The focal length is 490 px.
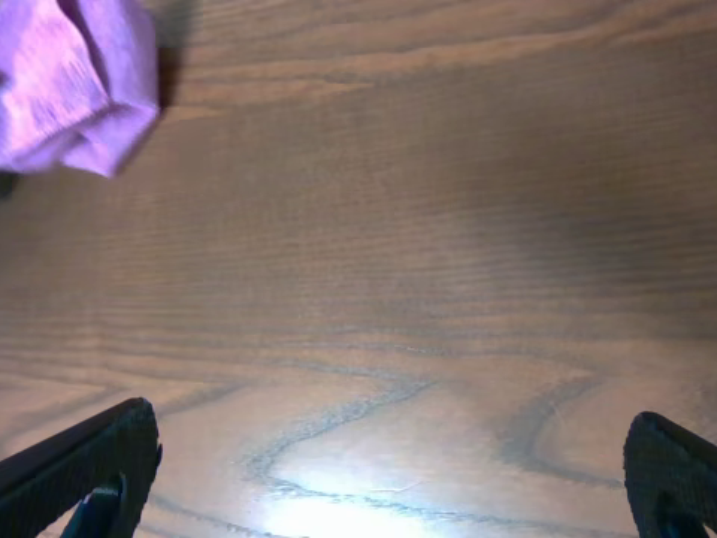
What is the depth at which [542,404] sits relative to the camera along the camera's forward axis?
0.23 meters

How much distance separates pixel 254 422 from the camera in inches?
11.03

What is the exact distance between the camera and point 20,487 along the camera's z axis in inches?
2.64

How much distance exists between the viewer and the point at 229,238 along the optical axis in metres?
0.31

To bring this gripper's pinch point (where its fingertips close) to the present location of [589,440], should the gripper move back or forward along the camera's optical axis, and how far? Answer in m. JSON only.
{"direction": "forward", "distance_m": 0.129}

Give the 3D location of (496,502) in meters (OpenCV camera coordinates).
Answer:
(0.068, 0.114, 0.231)

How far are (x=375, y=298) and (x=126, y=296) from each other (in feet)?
0.56

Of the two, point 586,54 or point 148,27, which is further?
point 148,27

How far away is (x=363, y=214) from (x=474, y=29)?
131 mm

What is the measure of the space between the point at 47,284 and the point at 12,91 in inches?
5.02

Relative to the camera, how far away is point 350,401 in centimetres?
26.5

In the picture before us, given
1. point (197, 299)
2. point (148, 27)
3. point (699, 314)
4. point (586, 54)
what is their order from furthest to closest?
point (148, 27), point (197, 299), point (586, 54), point (699, 314)

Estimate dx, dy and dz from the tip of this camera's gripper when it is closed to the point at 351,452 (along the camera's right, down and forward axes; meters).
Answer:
(-0.009, 0.063, 0.164)

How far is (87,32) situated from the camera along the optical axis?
11.74 inches

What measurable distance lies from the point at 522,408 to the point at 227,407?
165 mm

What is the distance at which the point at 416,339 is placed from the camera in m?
0.26

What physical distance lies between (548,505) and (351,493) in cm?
9.9

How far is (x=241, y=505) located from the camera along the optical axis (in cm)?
27.2

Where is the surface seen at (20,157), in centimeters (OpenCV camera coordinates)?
(-22.1, -7.3, 33.0)

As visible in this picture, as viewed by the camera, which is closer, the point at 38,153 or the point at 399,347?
the point at 399,347

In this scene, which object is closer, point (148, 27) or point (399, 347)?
point (399, 347)

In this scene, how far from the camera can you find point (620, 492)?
215 mm

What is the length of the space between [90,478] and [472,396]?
19.8 centimetres

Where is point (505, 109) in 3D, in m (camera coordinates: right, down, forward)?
(0.084, -0.091, 0.271)

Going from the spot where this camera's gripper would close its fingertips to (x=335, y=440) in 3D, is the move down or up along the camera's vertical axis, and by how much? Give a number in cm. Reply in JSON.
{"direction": "down", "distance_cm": 5.8}

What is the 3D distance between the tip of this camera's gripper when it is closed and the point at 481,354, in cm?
16.4

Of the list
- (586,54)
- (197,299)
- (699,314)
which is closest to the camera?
(699,314)
